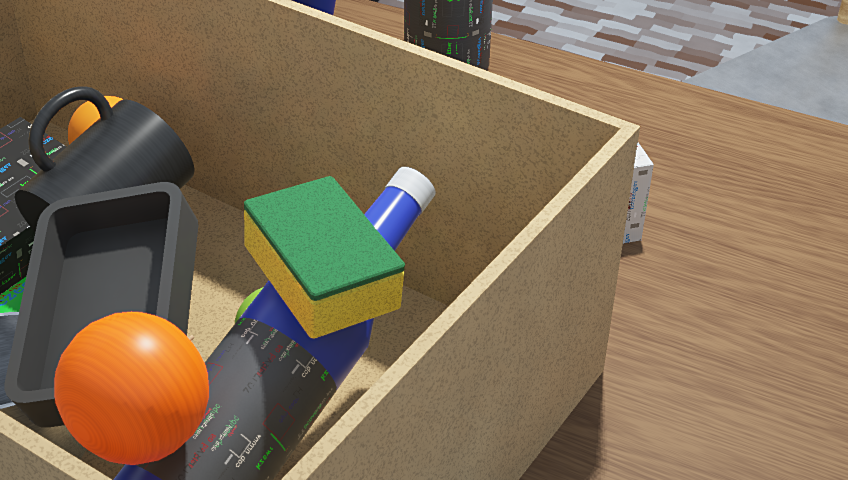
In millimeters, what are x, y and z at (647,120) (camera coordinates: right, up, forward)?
(212, 113, 1175)

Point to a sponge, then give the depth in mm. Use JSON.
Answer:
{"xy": [323, 256], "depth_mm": 721}

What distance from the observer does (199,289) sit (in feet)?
3.22

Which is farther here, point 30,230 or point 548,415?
point 30,230

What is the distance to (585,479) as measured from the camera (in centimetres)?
84.2

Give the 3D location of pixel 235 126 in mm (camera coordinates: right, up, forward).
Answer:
(-152, 92, 1000)

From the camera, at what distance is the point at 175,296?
763 mm

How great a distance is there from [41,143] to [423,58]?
276 mm

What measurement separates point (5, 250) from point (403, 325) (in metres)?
0.31

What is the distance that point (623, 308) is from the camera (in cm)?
97.4

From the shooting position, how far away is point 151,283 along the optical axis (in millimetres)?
800

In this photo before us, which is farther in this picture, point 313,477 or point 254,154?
point 254,154

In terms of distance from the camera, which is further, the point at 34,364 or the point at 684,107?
the point at 684,107

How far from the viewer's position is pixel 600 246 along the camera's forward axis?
31.60 inches

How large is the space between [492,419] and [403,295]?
0.803 ft

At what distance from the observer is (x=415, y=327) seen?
950mm

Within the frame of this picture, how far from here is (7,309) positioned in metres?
0.88

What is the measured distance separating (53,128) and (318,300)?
54.6 cm
